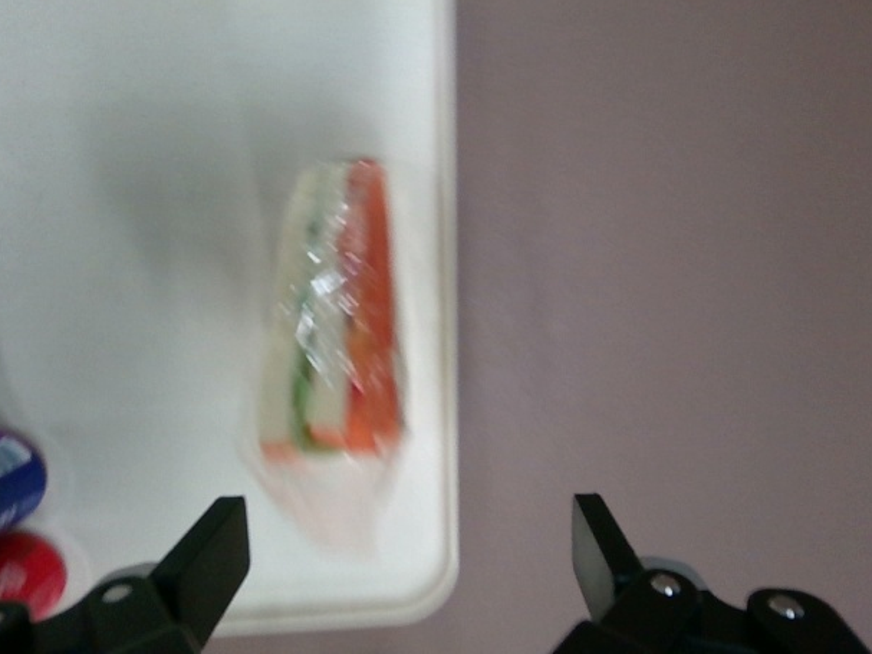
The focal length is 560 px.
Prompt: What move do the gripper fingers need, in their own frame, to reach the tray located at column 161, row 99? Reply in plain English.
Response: Estimate: 12.9 cm left, 13.9 cm up and 12.6 cm forward.

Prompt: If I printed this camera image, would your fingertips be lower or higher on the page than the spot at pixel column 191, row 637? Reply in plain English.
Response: In the camera image, the fingertips appear higher than the spot at pixel column 191, row 637.

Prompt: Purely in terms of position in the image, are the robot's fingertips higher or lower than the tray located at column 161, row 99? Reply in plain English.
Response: The robot's fingertips are lower in the image.

